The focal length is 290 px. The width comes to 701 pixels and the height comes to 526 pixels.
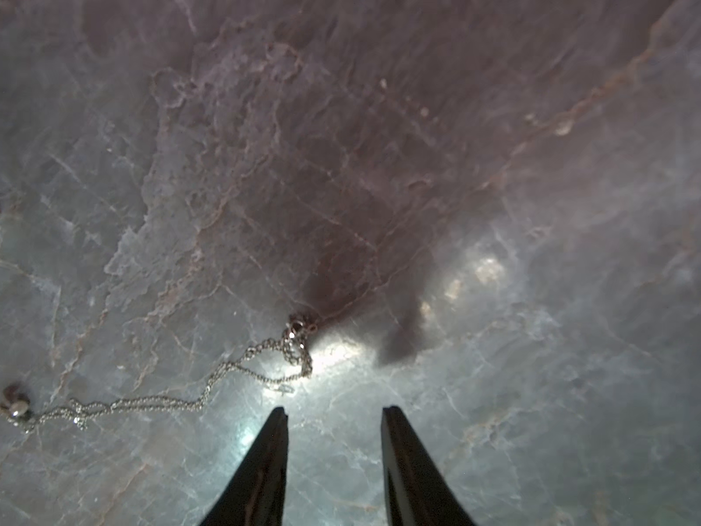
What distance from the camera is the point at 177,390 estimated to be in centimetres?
11.9

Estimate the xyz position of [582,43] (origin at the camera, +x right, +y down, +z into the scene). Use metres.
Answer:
(0.064, -0.056, 0.084)

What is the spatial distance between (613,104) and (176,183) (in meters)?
0.134

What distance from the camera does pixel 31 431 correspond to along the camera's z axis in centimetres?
12.7

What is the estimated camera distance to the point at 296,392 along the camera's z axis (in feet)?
0.390

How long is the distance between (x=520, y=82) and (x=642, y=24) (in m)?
0.032

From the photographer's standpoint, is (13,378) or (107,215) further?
(13,378)

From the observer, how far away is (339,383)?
0.117m

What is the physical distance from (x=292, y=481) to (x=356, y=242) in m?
0.107

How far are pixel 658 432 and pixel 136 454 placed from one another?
217 millimetres

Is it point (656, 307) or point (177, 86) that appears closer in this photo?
point (177, 86)

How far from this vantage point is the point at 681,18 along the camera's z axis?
8.2 centimetres

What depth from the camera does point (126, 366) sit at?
0.381 feet

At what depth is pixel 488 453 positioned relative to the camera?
127 mm

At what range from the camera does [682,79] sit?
0.086 m

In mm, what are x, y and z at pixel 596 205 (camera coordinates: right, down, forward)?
(77, -17, 97)

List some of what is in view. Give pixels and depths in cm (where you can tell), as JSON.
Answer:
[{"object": "thin silver chain necklace", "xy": [155, 402]}, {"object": "grey stone-patterned tabletop", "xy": [555, 410], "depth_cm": 12.0}]
